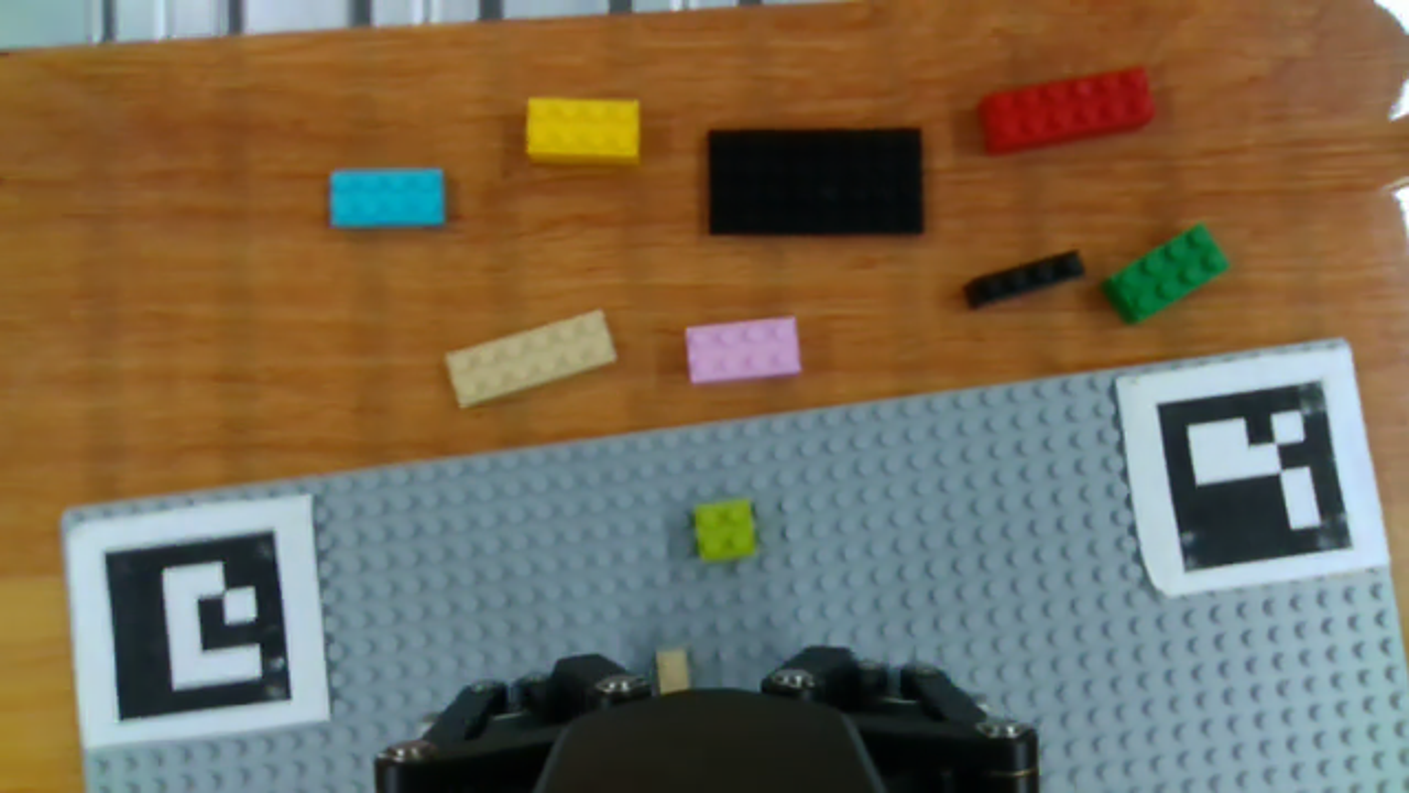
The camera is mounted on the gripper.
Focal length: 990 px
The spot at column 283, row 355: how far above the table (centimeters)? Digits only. 0.0
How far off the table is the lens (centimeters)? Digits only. 29.5
